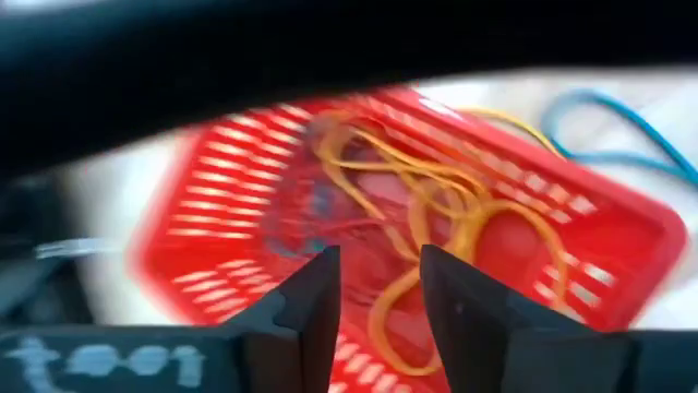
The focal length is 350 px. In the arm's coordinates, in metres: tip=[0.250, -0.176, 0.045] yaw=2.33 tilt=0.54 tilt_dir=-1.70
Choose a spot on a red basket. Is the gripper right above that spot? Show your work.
Red basket: at (202, 266)
Where the gripper would land: (414, 250)
Error right in the picture ≈ -0.093 m
Error up in the picture ≈ -0.008 m
Picture right, in the arm's axes = (cos(yaw), sin(yaw)) = (cos(2.33), sin(2.33)) = (-0.688, 0.725)
Picture up, in the arm's axes = (-sin(yaw), cos(yaw)) = (-0.725, -0.688)
Move = error right · picture right + error up · picture up = -0.093 · (-0.688, 0.725) + (-0.008) · (-0.725, -0.688) = (0.070, -0.062) m
Target = tip + move = (0.250, -0.176) + (0.070, -0.062) = (0.320, -0.238) m
Distance to move = √(0.070² + (-0.062)²) = 0.094 m
Lined up (within 0.02 m)? 0.094 ≥ 0.02, so no
